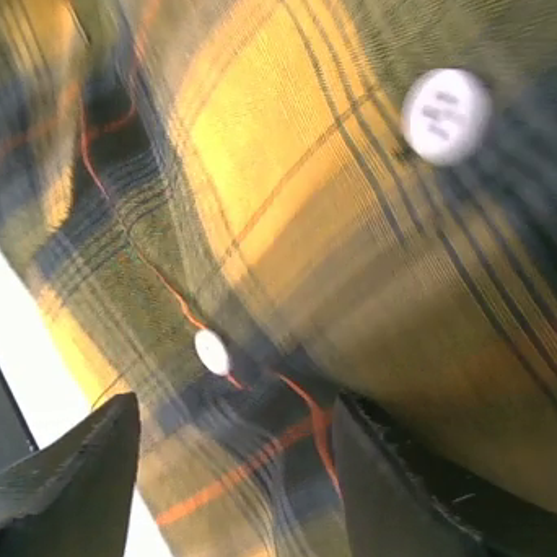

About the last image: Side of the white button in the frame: right.
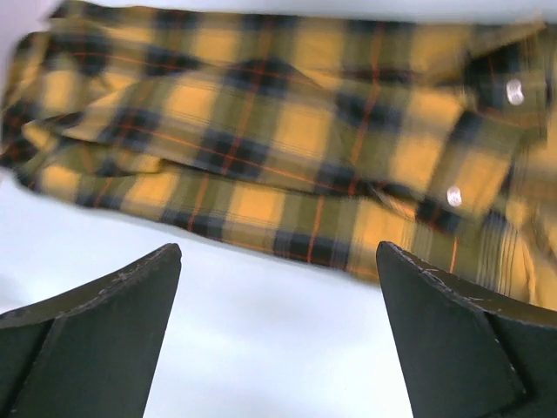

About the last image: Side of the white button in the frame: right.
